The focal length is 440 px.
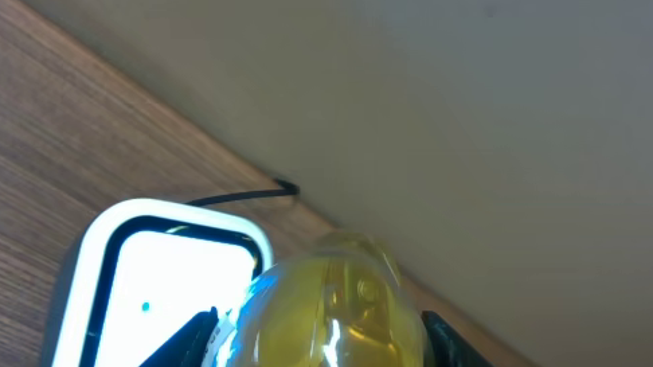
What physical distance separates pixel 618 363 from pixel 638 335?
0.073 m

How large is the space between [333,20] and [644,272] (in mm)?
307

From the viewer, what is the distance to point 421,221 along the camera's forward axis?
35.6 cm

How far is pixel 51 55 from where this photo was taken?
0.269 m

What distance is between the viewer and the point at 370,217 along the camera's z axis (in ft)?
1.205

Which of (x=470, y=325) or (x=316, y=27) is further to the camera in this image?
(x=470, y=325)

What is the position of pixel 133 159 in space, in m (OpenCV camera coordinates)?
(-0.125, -0.016, 0.280)

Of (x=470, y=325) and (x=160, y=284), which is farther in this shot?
(x=470, y=325)

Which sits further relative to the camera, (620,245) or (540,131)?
(620,245)

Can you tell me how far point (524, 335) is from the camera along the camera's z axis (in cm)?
46.8

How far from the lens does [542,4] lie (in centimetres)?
20.6

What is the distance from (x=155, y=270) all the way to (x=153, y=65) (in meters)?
0.165

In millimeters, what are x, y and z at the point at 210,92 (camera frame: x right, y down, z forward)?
(-80, -63, 298)

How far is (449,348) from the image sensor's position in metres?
0.075

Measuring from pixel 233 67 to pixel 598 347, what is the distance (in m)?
0.452

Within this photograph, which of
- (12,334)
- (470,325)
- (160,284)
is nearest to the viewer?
(160,284)

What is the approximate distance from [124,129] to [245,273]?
0.144 metres

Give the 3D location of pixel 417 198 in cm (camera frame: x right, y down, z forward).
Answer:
(6.9, 1.1, 33.6)

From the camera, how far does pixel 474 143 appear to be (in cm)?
28.1

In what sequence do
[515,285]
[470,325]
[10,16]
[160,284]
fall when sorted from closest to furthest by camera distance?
[160,284] < [10,16] < [515,285] < [470,325]

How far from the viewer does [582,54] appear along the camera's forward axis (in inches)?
8.66

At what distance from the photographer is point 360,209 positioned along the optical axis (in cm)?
36.2

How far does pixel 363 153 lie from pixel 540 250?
0.168 meters
